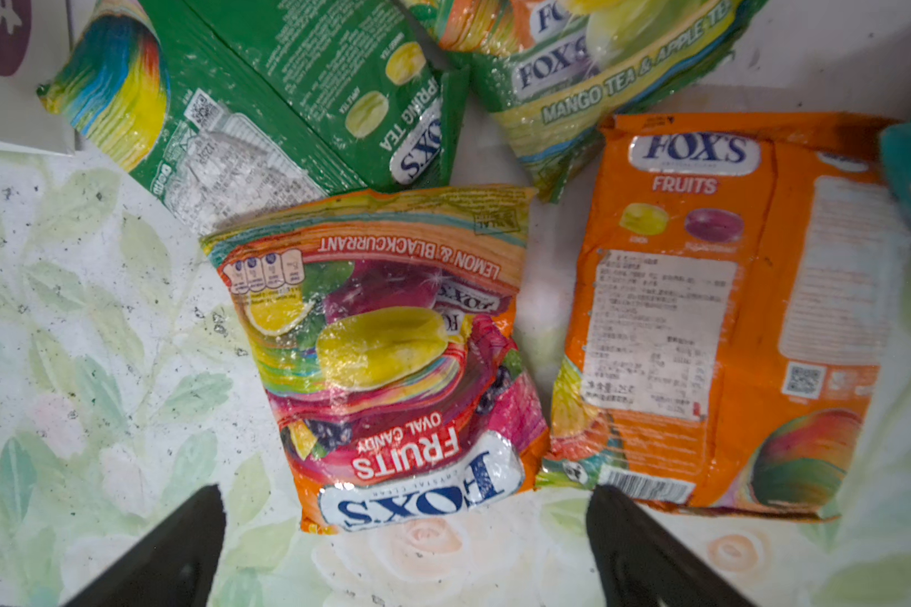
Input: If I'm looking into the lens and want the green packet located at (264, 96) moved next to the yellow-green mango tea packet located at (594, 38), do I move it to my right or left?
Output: left
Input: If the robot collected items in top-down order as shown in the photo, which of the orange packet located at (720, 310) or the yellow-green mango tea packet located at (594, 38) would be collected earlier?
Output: the yellow-green mango tea packet
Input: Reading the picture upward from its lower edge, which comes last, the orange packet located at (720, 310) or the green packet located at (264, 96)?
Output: the green packet
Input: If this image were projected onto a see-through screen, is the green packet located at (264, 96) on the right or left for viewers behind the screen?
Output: right
